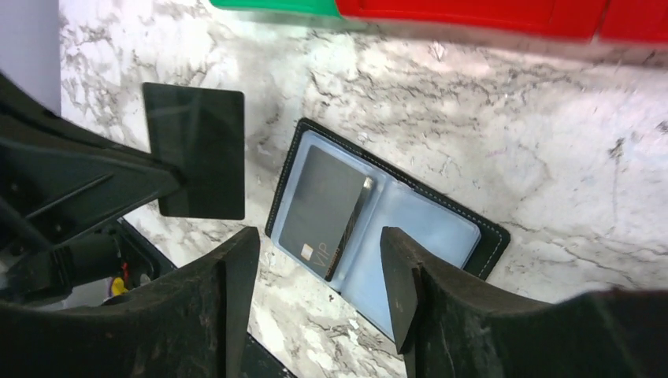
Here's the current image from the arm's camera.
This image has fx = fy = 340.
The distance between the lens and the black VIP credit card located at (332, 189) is 232mm.
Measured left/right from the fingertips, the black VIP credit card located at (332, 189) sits 5mm right.
